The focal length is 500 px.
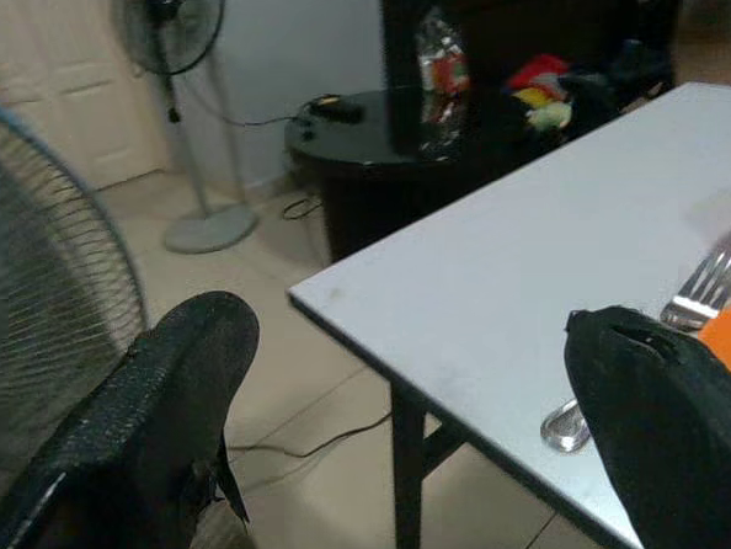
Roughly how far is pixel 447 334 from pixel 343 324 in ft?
0.241

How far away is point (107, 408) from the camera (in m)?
0.062

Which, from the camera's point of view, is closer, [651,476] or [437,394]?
[651,476]

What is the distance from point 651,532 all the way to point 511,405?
21.7 centimetres

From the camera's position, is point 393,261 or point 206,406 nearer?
point 206,406

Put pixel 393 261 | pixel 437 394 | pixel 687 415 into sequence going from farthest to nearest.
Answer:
1. pixel 393 261
2. pixel 437 394
3. pixel 687 415

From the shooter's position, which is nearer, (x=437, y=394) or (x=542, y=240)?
(x=437, y=394)

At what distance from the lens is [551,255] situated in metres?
0.401

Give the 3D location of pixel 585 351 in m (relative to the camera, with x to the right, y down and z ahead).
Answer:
(0.040, 0.014, 0.090)

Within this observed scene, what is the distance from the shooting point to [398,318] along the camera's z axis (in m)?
0.358

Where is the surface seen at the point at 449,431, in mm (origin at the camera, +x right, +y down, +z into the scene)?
(48, 90, 287)

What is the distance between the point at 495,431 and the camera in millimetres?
270

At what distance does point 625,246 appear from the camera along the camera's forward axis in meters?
0.401

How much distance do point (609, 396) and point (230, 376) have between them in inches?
2.58

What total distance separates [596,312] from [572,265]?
0.318m

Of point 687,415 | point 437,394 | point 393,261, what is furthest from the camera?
point 393,261

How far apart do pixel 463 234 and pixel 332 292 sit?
0.132 meters

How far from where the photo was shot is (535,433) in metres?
0.266

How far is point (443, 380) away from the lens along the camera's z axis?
12.02 inches

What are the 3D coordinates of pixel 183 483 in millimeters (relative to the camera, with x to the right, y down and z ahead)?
(-25, 29, 70)

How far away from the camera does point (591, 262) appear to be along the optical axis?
1.274 ft

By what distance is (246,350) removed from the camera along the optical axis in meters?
0.099

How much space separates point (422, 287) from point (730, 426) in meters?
0.323
